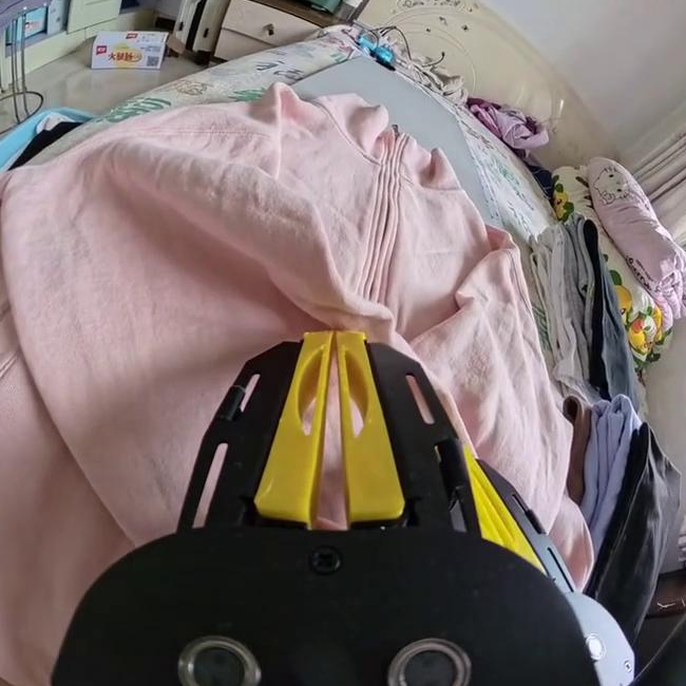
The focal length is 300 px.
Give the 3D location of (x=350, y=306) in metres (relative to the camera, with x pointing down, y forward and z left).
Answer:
(-0.024, 0.192, -0.005)

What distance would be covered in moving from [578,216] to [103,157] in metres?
0.899

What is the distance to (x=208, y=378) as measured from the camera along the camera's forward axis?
169 mm

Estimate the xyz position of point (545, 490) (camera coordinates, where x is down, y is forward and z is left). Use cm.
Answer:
(16.1, 25.7, -21.9)

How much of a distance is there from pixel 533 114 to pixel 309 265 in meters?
2.356

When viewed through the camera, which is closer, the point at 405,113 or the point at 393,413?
the point at 393,413

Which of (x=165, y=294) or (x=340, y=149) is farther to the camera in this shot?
(x=340, y=149)

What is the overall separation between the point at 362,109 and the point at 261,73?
27.2cm

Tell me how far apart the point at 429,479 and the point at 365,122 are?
0.496 metres

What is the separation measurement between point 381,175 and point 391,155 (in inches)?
3.04

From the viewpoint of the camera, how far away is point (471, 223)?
0.432 m

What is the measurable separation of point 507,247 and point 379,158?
24.8 cm

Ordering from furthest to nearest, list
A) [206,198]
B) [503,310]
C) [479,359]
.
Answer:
[503,310]
[479,359]
[206,198]

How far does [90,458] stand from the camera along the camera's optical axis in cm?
11.4

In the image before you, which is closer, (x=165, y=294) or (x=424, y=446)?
(x=424, y=446)

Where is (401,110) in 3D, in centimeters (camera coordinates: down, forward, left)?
(-63.7, 65.5, -16.8)

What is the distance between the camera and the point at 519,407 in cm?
31.3

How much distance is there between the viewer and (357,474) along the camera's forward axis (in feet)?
0.230

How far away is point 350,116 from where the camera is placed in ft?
1.270

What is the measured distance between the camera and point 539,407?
1.113ft

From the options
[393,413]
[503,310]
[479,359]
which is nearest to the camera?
[393,413]

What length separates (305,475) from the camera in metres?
0.069

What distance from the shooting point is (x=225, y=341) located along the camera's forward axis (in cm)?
18.3
